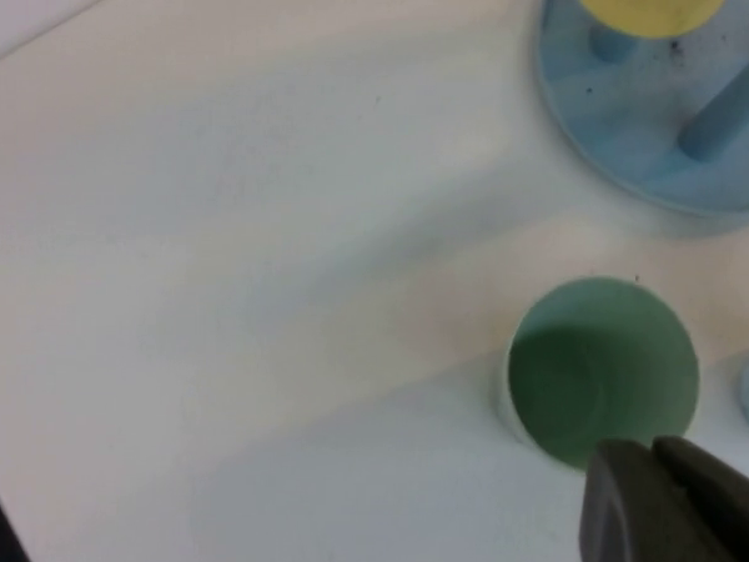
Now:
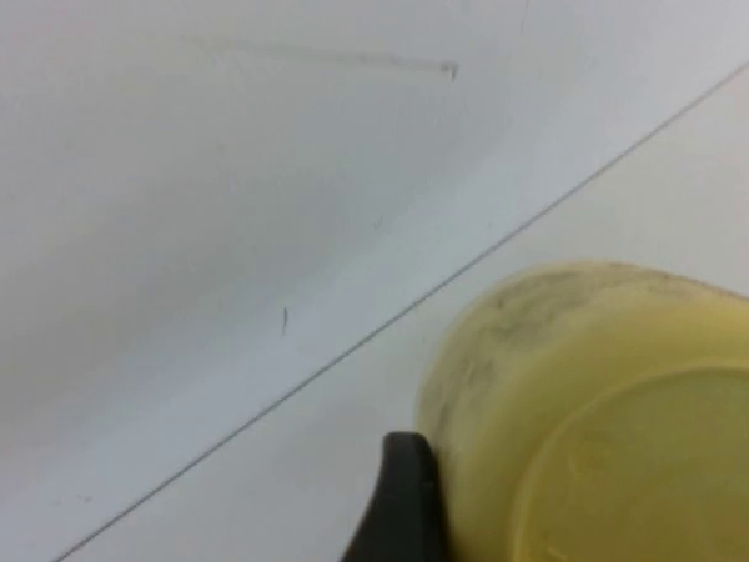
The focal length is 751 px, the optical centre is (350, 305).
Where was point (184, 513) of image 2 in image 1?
[262, 15]
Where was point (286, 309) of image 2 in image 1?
out of view
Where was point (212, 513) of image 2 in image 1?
[292, 17]
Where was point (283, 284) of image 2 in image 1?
out of view
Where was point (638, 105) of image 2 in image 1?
out of view
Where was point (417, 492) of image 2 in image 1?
on the gripper
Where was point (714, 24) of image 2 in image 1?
out of view
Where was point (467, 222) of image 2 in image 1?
out of view
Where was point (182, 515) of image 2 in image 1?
[261, 16]
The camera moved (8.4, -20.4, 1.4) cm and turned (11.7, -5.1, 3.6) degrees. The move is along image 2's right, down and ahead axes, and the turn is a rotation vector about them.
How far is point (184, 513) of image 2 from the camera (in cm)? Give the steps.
Same point in image 1: (262, 15)
Lens distortion: small
Corrected for the turn = (262, 15) rotated by (-11.7, 5.1, -3.6) degrees = (320, 185)
Parallax in y = 185 - 513 = -328 px
Pixels from centre = 185 - 305 = -120 px
Depth = (focal length * move down - pixels from centre * move ahead) / parallax = (751 * (-20.4) - (-120) * 1.4) / (-328) = (-15320.4 - (-168)) / (-328) = -15152.4 / (-328) = 46.2 cm
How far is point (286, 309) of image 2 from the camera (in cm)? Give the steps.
Same point in image 1: out of view, so can't triangulate
Depth by eye ≈ 48.1 cm
